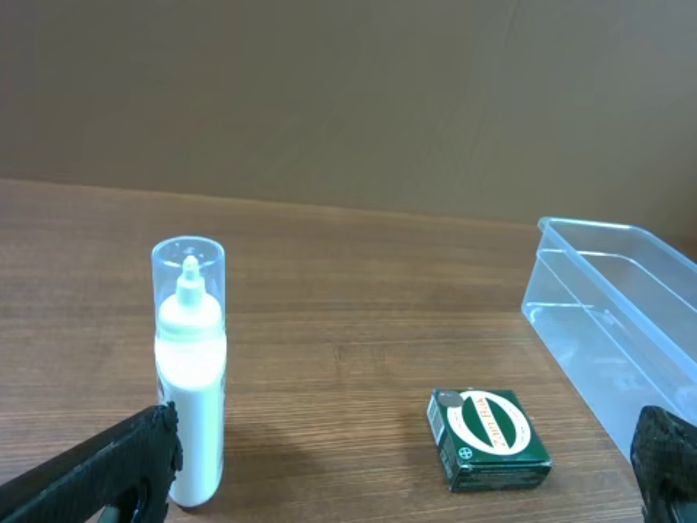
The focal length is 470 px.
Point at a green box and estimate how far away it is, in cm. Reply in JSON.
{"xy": [490, 448], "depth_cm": 28.8}
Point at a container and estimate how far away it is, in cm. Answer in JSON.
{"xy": [645, 346], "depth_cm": 32.5}
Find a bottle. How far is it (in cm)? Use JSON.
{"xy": [190, 347], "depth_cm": 20.0}
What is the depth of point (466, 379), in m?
0.38
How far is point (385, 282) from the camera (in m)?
0.49
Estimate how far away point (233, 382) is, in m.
0.33
